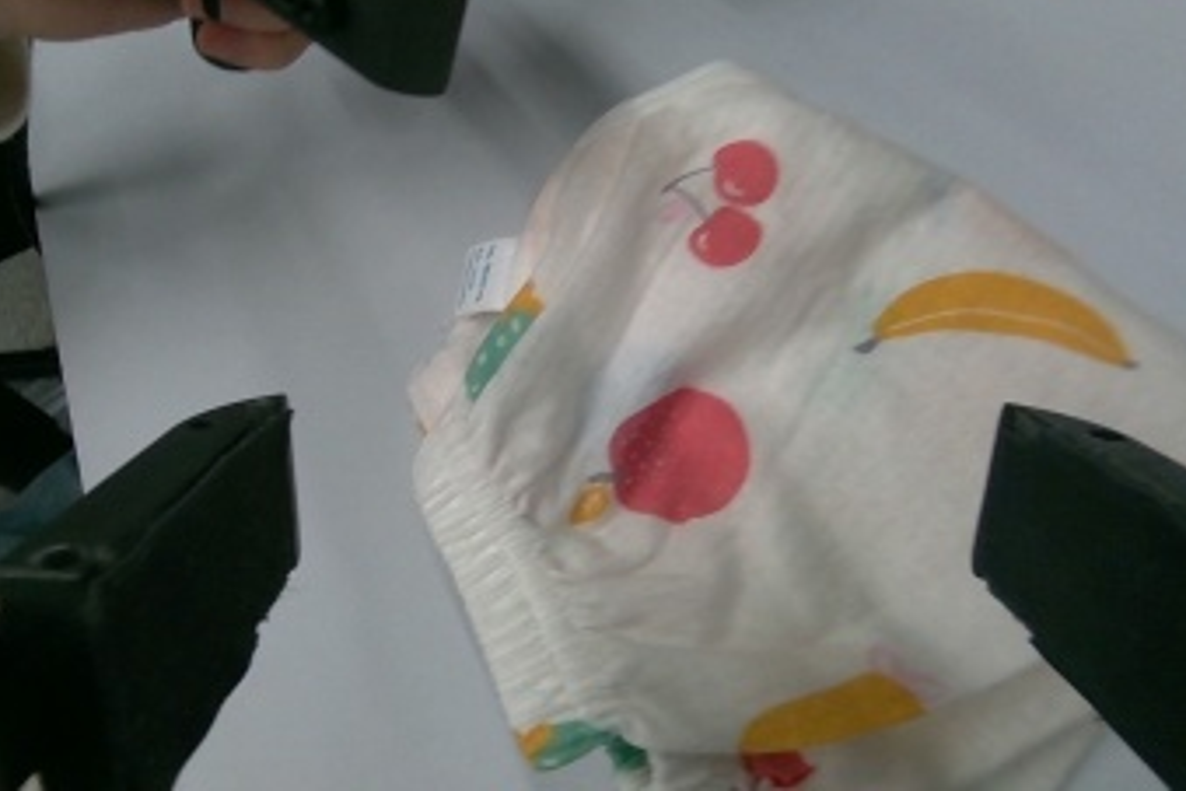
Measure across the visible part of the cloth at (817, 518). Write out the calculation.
Physical size: about 12.9 cm
Endpoints: (508, 307), (1075, 694)
Apparent size = sqrt((1075 - 508)^2 + (694 - 307)^2) = 686 px
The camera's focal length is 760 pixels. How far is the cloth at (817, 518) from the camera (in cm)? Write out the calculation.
Depth = focal length * physical size / apparent size = 760 * 12.9 / 686 = 14.3 cm
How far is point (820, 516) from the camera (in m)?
0.14
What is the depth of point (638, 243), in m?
0.17
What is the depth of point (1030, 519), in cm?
8.0
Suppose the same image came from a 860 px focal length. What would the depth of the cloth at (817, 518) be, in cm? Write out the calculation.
Depth = focal length * physical size / apparent size = 860 * 12.9 / 686 = 16.2 cm
